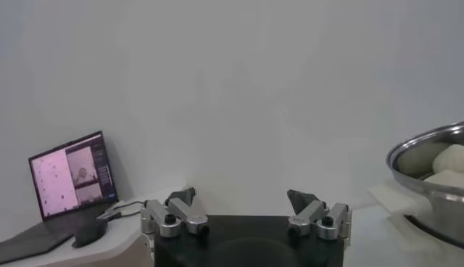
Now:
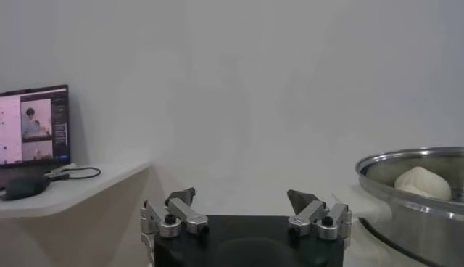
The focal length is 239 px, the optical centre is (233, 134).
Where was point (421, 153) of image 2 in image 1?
[453, 129]
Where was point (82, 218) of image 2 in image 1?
[138, 247]
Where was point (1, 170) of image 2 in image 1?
[64, 216]
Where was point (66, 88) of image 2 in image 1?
[100, 134]
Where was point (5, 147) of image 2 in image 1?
[62, 196]
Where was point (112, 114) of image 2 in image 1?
[145, 148]
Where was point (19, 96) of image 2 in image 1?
[64, 150]
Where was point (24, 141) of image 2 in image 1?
[76, 187]
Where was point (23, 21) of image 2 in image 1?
[54, 83]
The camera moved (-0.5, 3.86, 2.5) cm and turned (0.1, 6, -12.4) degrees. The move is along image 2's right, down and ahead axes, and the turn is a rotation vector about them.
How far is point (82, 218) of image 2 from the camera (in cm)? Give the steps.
In image 1: (138, 247)
Lens distortion: small
With the camera's turn undone = (138, 247) rotated by (-0.1, -6, 12.4) degrees = (84, 227)
Shift in y = 227 − 218 = 9 px, too small to triangulate
Depth ≈ 80.1 cm
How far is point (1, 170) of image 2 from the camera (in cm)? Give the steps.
In image 1: (64, 216)
Lens distortion: small
With the camera's turn undone = (64, 216) rotated by (-0.1, -6, 12.4) degrees = (8, 179)
Shift in y = 179 − 170 = 9 px, too small to triangulate
Depth ≈ 75.3 cm
